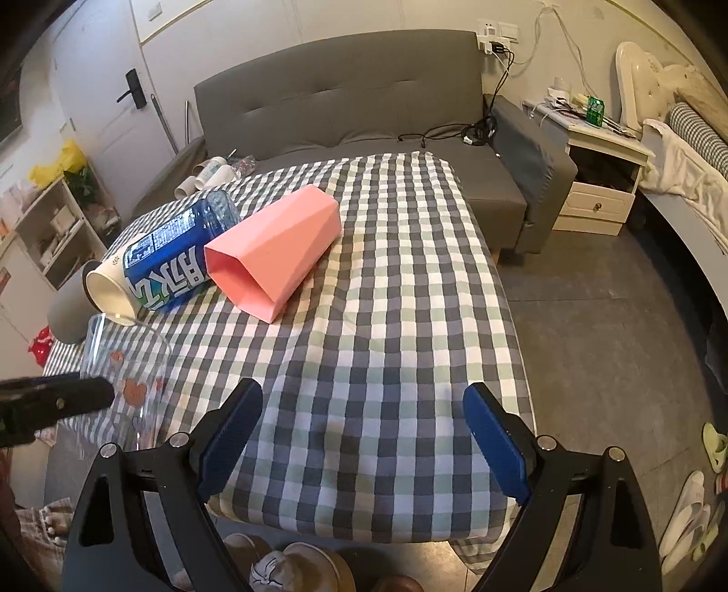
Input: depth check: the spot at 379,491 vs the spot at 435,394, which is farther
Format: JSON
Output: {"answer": "spot at 435,394"}
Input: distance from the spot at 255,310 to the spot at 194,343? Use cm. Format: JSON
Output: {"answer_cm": 5.8}
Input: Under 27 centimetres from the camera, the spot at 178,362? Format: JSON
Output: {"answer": true}
